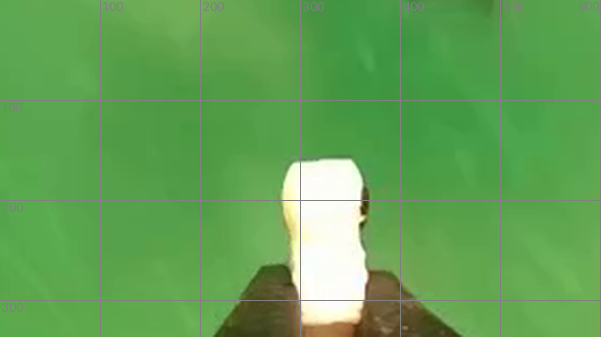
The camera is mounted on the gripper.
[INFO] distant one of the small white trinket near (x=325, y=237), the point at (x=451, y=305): point at (x=451, y=305)
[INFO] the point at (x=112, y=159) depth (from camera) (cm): 17.4
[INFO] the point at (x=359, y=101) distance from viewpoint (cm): 16.8
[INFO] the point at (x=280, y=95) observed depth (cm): 16.8
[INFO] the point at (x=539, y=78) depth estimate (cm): 16.5
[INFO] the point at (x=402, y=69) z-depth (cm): 16.6
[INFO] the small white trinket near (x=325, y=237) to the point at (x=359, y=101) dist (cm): 6.7
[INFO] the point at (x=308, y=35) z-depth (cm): 16.5
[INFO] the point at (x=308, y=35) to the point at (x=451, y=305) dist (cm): 7.6
